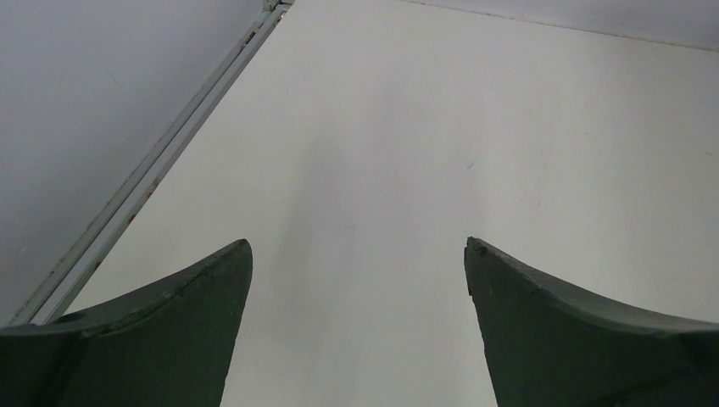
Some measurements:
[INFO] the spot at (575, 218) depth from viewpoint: 28.0 cm
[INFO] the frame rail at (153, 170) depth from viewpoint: 33.6 cm
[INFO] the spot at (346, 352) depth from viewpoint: 22.3 cm
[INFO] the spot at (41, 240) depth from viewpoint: 27.4 cm
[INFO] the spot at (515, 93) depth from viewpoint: 36.4 cm
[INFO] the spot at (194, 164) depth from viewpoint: 30.6 cm
